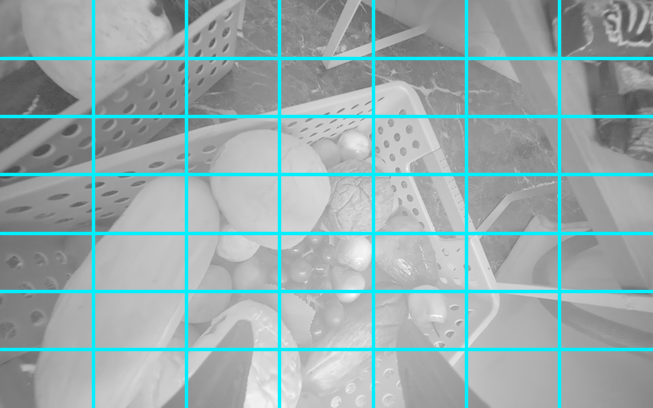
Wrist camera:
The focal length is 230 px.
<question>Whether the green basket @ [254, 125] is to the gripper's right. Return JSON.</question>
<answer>{"value": false}</answer>
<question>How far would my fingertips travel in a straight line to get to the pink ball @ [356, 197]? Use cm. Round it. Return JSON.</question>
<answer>{"value_cm": 11}</answer>
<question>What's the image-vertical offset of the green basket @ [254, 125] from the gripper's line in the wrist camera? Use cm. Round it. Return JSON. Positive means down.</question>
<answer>{"down_cm": -6}</answer>
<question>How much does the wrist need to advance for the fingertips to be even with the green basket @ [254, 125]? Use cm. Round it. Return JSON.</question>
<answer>{"value_cm": 9}</answer>
